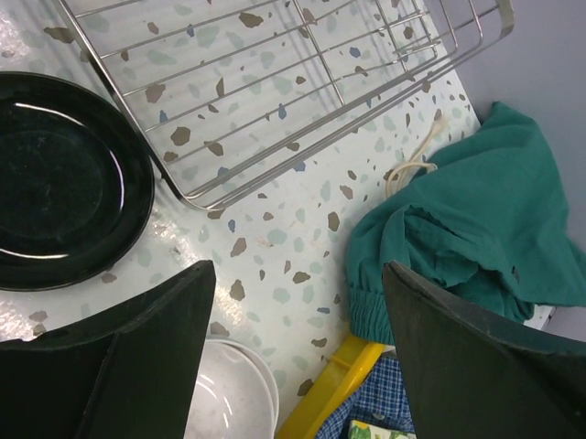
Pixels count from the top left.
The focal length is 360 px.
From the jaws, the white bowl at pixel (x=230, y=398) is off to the left as seen in the photo.
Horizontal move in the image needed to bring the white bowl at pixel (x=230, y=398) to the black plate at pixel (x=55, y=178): left.
